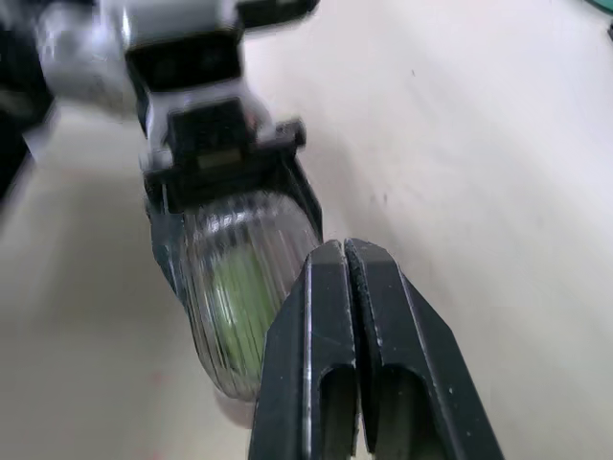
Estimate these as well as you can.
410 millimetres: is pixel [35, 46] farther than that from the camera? No
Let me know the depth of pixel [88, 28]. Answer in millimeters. 226 millimetres
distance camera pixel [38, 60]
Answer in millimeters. 235 millimetres
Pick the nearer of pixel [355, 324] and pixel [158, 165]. Pixel [355, 324]
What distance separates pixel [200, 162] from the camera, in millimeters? 153 millimetres
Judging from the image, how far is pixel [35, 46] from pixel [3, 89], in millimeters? 50 millimetres
